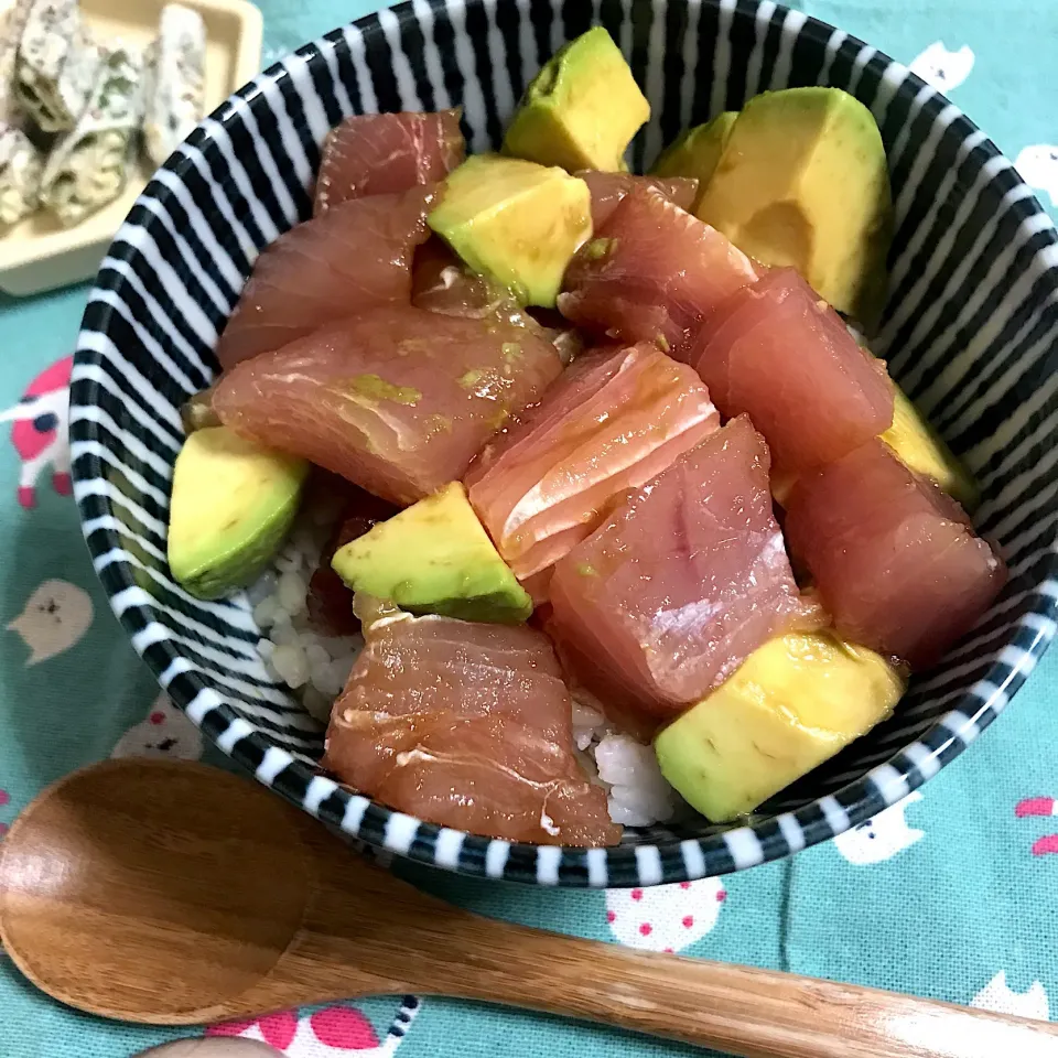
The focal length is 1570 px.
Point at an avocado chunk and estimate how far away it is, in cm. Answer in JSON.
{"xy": [775, 721], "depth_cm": 21.1}
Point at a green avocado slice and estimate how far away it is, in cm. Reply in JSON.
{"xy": [435, 563], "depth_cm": 21.6}
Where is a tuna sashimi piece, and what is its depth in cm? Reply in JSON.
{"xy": [389, 395], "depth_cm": 22.6}
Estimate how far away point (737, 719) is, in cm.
21.3
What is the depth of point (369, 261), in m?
0.244
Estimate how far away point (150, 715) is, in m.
0.265
